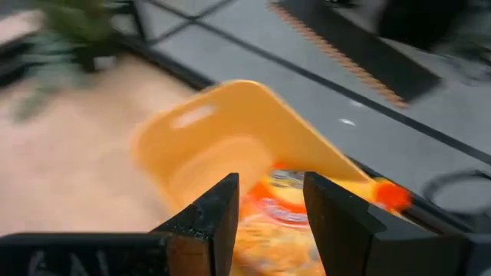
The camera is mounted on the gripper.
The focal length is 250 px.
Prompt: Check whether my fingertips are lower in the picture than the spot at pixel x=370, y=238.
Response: no

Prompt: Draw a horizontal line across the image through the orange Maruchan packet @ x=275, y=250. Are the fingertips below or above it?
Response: above

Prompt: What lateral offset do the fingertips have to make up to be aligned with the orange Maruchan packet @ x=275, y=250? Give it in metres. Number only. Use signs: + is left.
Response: -0.009

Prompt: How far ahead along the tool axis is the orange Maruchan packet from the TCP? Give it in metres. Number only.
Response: 0.039

